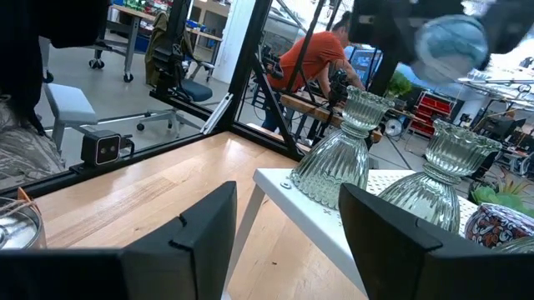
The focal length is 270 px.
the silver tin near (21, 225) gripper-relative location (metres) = left: 0.174, down: 0.055, forward: 0.054
